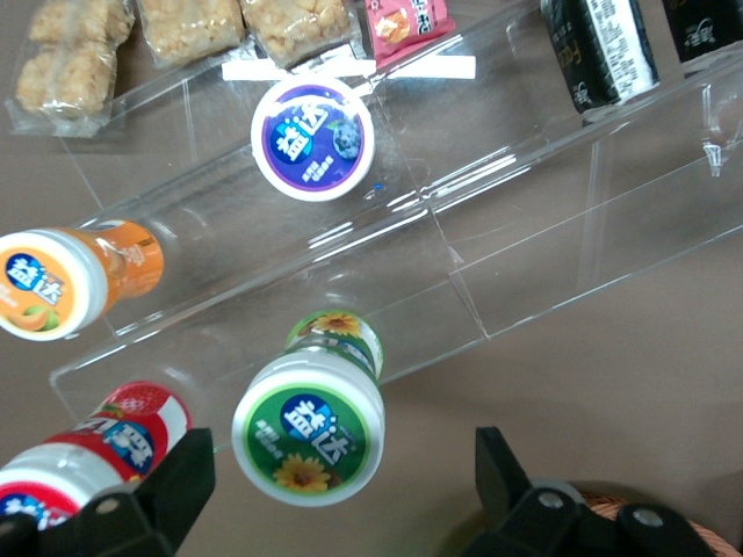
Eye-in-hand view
To bring the red canister at 99,457 horizontally closer to the green gum at 311,422, is moving it leftward in the image the wrong way?
yes
In a horizontally flipped copy of this image, which side of the red canister at 99,457 would the green gum at 311,422 be on, right or left?
left
